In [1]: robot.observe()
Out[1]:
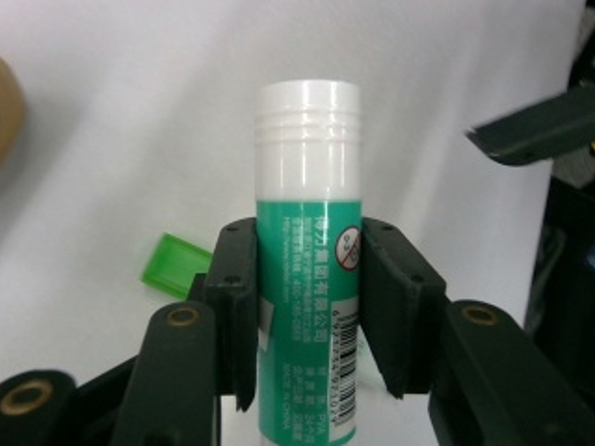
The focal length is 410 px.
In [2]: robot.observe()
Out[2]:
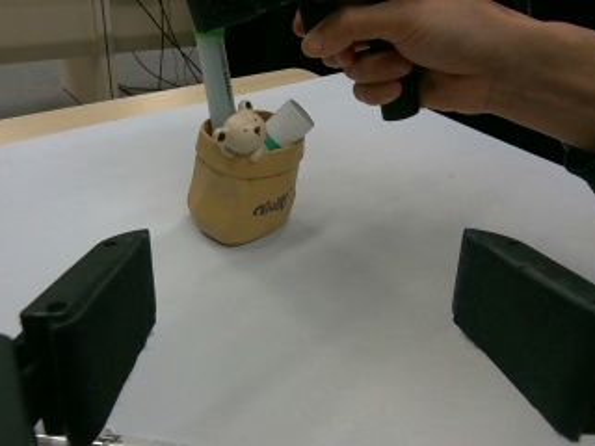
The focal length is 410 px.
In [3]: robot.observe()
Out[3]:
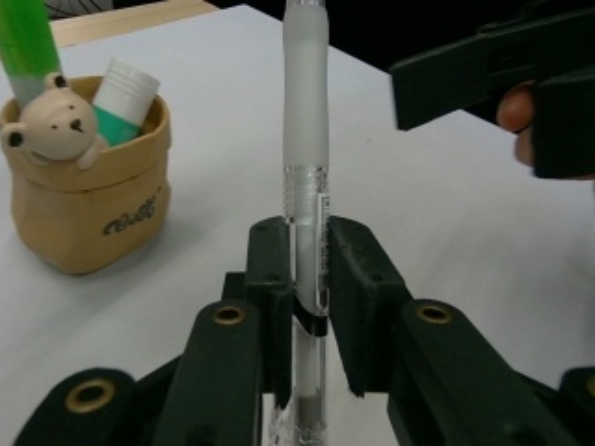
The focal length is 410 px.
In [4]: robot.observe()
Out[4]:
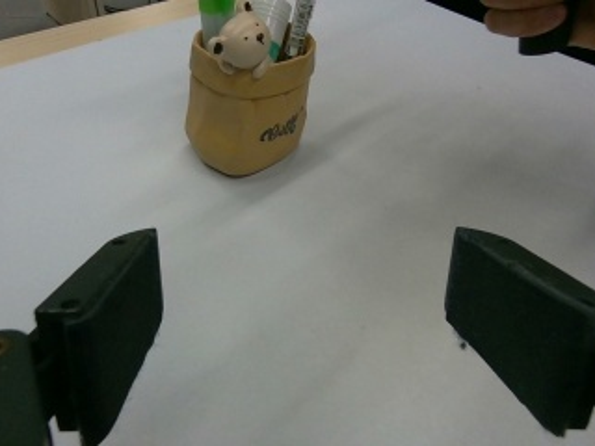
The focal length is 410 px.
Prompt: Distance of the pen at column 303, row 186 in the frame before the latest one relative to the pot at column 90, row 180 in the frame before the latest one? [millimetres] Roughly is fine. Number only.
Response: 129

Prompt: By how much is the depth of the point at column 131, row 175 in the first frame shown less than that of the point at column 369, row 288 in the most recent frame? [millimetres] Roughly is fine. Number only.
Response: 39

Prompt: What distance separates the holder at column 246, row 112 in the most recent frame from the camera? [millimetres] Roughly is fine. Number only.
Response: 236

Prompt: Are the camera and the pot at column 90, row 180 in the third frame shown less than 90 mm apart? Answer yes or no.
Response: No

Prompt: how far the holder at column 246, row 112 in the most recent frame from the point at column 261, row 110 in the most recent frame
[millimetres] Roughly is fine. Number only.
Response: 9

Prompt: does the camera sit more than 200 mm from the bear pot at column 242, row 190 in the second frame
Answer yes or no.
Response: Yes

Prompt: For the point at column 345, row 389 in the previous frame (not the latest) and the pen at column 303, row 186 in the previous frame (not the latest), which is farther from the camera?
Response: point at column 345, row 389 in the previous frame (not the latest)

